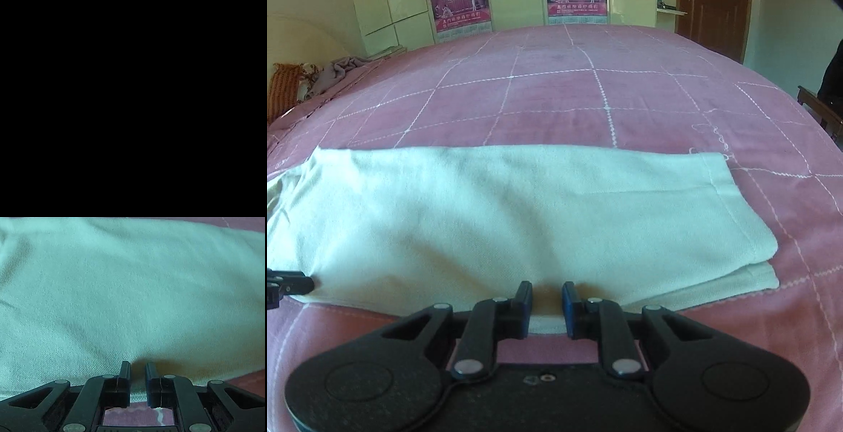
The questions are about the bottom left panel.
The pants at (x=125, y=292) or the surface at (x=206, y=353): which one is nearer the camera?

The surface at (x=206, y=353)

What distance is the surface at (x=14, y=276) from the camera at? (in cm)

22.7 centimeters

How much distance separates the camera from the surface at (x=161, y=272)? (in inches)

8.9 inches

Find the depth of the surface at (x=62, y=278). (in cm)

22.5 centimeters

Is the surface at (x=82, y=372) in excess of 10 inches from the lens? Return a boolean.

False

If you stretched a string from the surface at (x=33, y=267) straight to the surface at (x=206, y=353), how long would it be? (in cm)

21.4 centimeters

